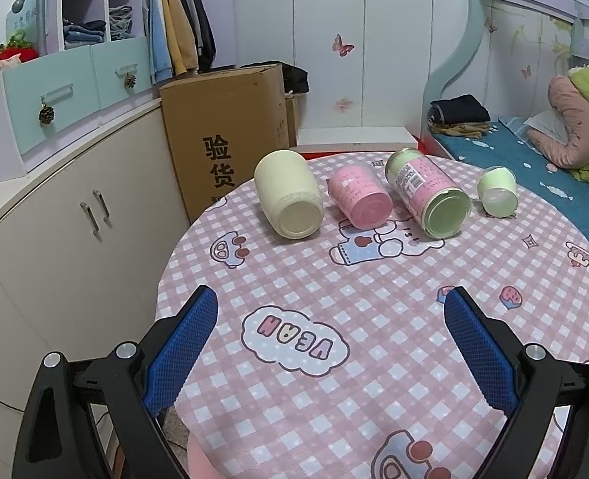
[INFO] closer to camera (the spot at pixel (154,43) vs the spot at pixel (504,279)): The spot at pixel (504,279)
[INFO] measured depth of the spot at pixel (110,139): 77.6 centimetres
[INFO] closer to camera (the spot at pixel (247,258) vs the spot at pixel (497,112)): The spot at pixel (247,258)
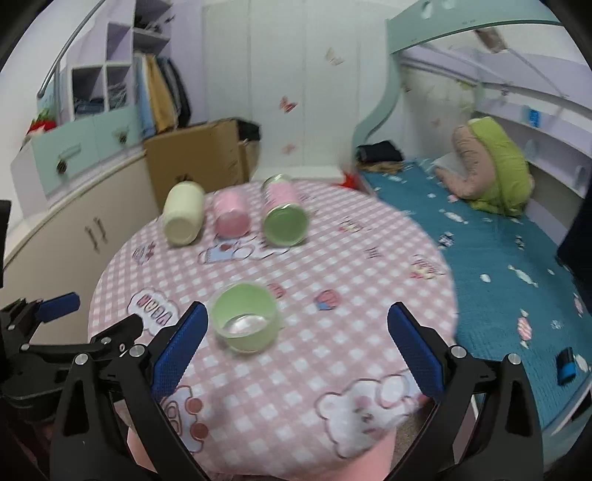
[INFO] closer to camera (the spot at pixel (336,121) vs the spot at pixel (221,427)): The spot at pixel (221,427)
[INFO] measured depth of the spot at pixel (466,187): 107.3 centimetres
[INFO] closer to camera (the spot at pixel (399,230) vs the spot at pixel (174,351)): The spot at pixel (174,351)
